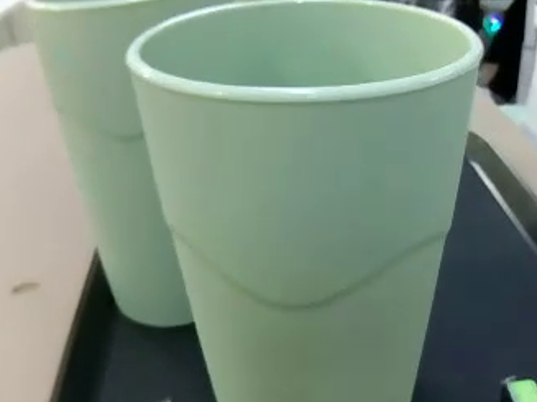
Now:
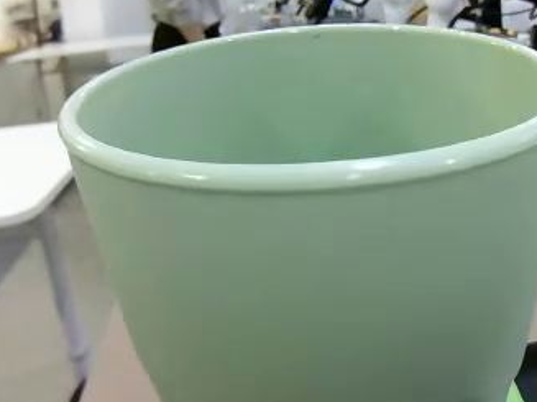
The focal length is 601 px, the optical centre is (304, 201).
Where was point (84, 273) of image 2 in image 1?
hidden
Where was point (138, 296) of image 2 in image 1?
on the gripper
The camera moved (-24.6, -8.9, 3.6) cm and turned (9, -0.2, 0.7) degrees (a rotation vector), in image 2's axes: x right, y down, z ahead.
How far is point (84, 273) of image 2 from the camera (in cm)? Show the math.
Match in image 1: hidden, so can't triangulate
Depth by eye ≈ 244.7 cm
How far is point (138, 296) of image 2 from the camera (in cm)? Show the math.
Match in image 1: it moves with the camera, so can't triangulate
Depth by eye ≈ 7.8 cm
